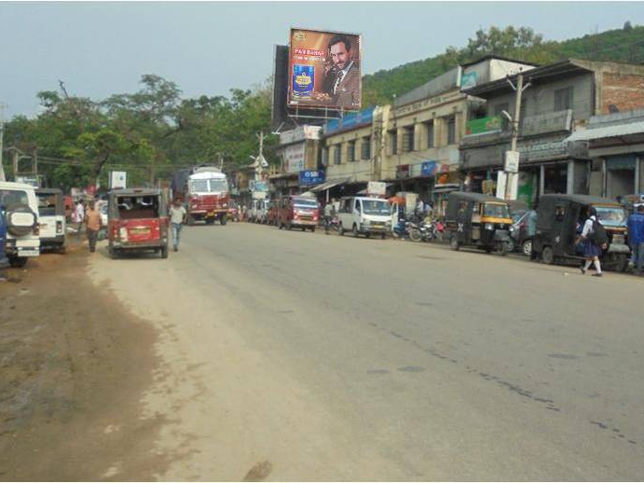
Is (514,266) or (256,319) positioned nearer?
(256,319)

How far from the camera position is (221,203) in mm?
43984

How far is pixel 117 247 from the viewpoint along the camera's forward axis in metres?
20.6

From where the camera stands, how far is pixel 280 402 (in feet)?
20.2

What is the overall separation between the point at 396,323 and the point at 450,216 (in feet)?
59.2

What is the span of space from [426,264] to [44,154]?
5443 cm

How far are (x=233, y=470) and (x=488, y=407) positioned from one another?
2.38 metres

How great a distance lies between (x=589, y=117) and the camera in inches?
1141

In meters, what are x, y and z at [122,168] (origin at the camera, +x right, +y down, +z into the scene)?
(-22.18, -8.14, 76.64)

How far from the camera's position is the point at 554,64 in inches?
1172

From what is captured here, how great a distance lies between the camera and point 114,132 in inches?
1822

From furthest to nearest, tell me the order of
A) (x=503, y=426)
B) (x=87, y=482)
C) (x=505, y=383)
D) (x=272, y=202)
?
1. (x=272, y=202)
2. (x=505, y=383)
3. (x=503, y=426)
4. (x=87, y=482)

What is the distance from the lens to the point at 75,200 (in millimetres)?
48014

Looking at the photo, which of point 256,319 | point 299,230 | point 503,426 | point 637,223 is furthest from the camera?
point 299,230

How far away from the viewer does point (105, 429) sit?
553cm

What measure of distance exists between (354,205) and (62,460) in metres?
29.9

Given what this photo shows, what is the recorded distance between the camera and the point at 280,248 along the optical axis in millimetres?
23549

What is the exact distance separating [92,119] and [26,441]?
50233mm

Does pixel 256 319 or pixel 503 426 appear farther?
pixel 256 319

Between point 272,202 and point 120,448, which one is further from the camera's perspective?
point 272,202

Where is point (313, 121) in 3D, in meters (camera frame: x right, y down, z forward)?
(-0.80, -11.47, 65.76)

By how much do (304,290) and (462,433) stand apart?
8.10 meters

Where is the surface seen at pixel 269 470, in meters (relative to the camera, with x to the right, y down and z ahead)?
(-0.35, 1.53, 4.60)
